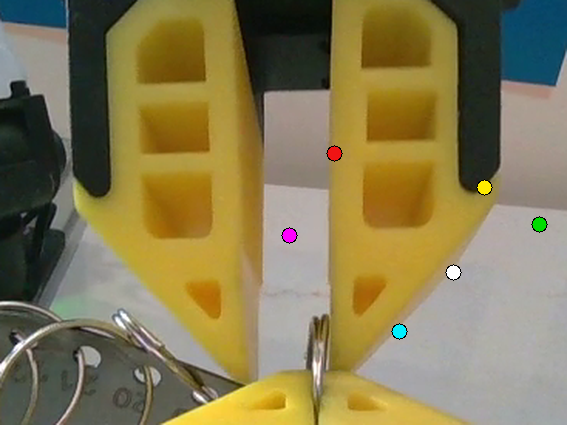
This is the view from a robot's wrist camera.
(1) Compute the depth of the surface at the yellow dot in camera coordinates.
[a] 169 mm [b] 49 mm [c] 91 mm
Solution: c
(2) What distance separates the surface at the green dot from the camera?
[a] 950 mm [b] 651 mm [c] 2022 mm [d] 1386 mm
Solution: b
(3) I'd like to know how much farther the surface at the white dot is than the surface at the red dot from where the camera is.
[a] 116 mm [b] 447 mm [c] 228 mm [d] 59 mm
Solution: b
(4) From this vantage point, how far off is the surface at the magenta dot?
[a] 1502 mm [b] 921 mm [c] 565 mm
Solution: c
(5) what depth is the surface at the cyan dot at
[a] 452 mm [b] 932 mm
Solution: a
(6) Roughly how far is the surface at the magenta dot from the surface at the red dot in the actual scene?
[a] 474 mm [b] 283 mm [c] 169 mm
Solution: a
